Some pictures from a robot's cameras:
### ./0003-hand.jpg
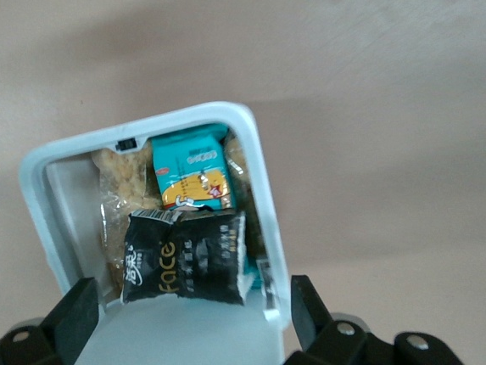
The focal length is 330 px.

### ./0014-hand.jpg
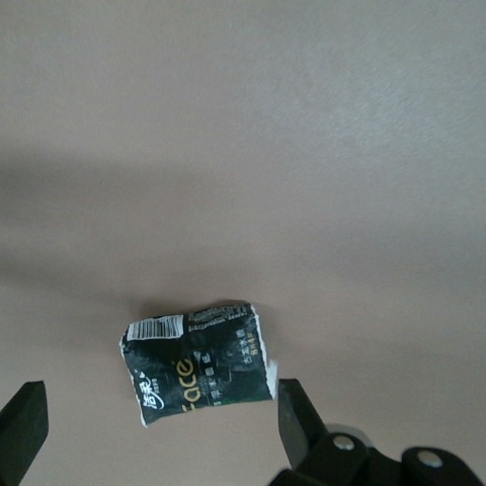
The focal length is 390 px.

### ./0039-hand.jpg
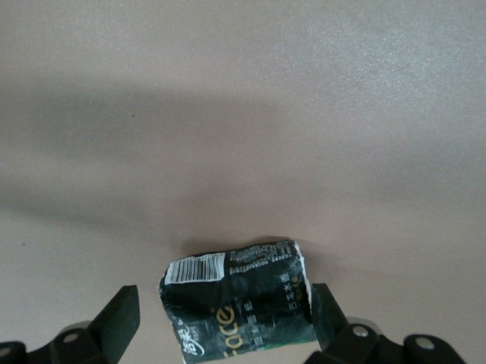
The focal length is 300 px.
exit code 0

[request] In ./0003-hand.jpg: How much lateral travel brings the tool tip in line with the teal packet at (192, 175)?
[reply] 4 mm left.
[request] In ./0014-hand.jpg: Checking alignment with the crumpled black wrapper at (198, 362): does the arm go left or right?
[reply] Right.
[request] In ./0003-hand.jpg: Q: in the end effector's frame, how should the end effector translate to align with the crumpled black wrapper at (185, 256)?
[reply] 7 mm left; 1 mm up.
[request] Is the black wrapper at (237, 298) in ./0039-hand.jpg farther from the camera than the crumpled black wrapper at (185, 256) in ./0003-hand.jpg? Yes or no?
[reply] No.
